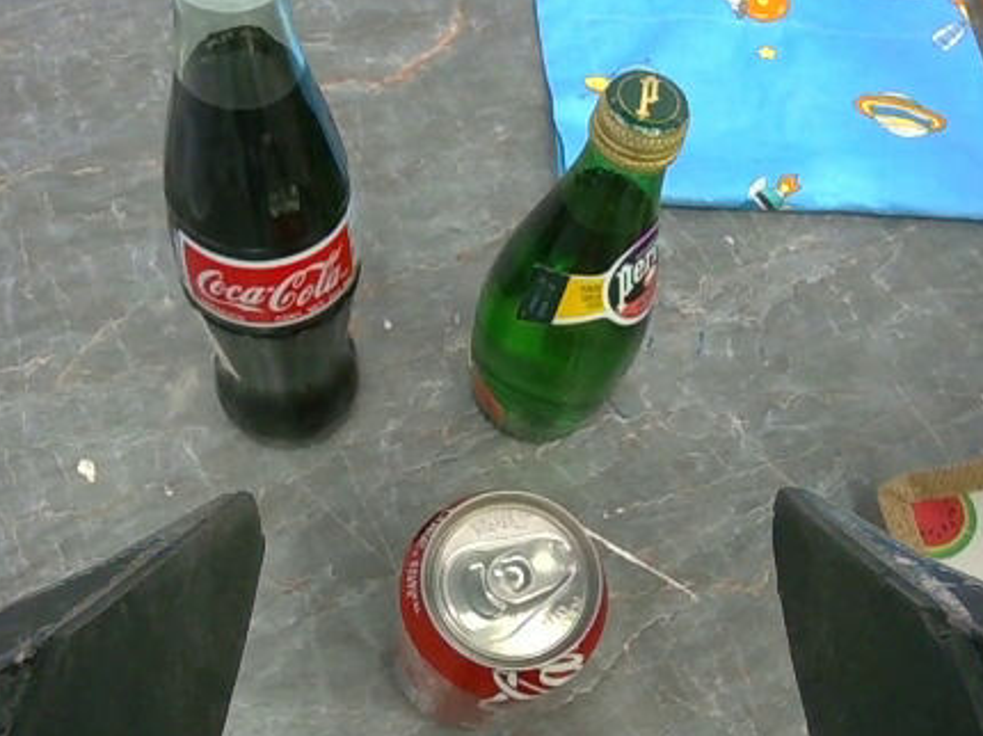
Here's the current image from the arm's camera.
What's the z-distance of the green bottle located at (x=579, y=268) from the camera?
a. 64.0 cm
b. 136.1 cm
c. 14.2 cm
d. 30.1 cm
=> d. 30.1 cm
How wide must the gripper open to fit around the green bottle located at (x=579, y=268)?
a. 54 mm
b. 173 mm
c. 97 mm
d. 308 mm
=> a. 54 mm
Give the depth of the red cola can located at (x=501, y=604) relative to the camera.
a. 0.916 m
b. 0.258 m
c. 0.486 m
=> b. 0.258 m
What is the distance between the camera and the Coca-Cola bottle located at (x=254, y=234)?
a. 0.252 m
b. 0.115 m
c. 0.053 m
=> a. 0.252 m
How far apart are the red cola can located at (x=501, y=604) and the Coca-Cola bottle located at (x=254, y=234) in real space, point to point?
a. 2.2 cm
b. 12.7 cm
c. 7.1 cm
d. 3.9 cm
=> b. 12.7 cm
